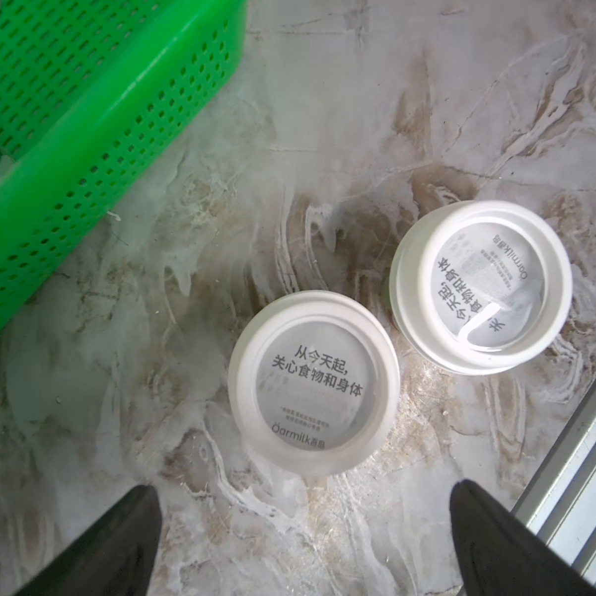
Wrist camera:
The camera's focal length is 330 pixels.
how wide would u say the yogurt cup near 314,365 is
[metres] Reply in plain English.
Width-wise, the yogurt cup near 314,365 comes in at 0.068 metres.
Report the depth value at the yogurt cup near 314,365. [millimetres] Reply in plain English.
From the viewpoint of this photo, the yogurt cup near 314,365 is 137 millimetres away.
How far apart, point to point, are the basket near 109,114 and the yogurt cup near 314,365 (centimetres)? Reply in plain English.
Measured in 3D, the distance from the basket near 109,114 to the yogurt cup near 314,365 is 10.8 centimetres.
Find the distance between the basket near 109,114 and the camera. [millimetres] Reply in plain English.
The camera is separated from the basket near 109,114 by 107 millimetres.
